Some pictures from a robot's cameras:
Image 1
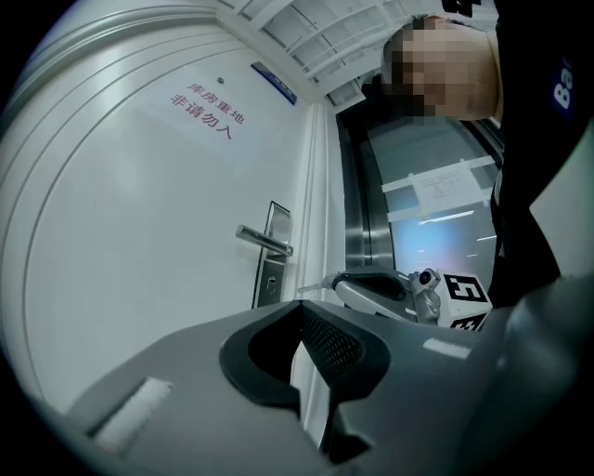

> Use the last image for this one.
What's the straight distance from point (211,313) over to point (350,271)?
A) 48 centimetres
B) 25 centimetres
B)
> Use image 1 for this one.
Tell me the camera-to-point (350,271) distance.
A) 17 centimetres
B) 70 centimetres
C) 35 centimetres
A)
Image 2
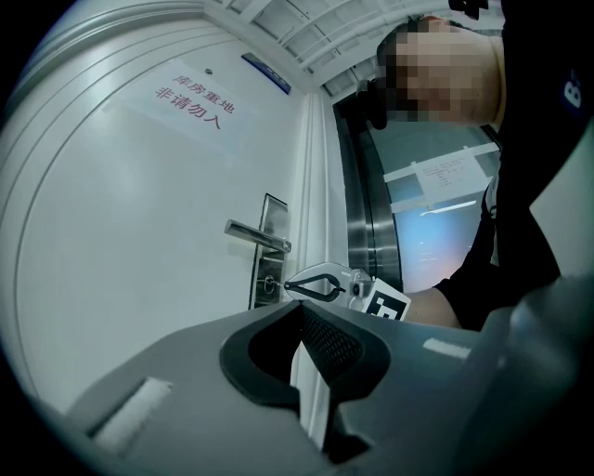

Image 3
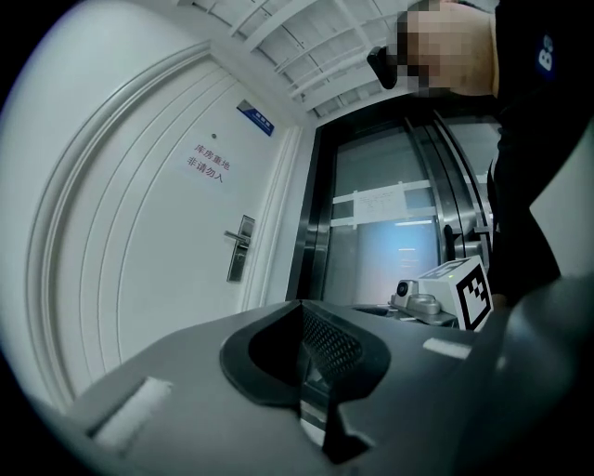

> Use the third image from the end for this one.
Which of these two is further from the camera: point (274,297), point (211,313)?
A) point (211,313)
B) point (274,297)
B)
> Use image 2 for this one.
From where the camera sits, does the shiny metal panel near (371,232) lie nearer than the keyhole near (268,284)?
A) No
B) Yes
A)
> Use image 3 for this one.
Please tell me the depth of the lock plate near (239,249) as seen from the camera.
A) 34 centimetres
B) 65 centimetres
B)
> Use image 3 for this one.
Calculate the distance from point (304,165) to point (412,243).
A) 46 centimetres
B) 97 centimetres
B)
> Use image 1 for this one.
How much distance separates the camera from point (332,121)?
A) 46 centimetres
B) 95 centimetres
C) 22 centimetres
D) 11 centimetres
B)
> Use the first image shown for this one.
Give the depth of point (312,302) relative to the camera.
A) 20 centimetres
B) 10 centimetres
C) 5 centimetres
B)
